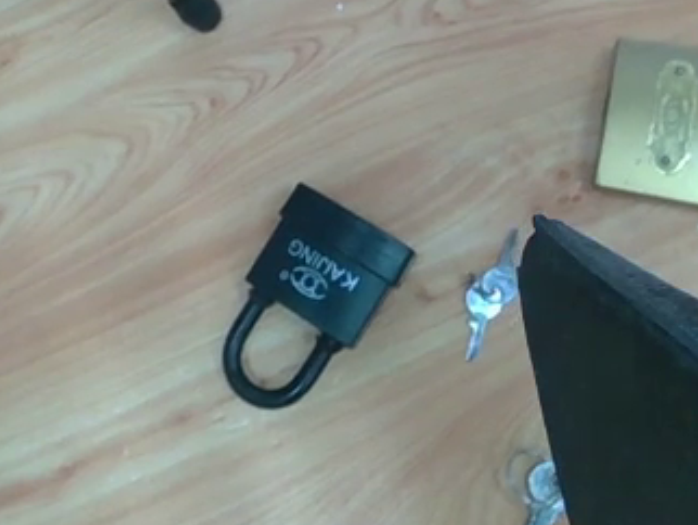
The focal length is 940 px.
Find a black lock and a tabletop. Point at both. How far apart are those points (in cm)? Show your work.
Black lock: pixel (319, 289), depth ≈ 37.7 cm
Tabletop: pixel (189, 506), depth ≈ 38.6 cm
Offset in the image plane ≈ 10.5 cm
Depth offset = 38.6 - 37.7 = 0.9 cm
Total distance = sqrt(offset in the image plane^2 + depth offset^2) = sqrt(10.5^2 + 0.9^2) = 10.5 cm
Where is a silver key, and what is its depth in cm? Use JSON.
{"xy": [490, 293], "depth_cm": 38.7}
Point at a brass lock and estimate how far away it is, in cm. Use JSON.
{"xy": [677, 122], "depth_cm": 38.2}
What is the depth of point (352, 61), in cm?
43.5
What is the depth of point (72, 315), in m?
0.422
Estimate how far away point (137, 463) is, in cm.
39.5
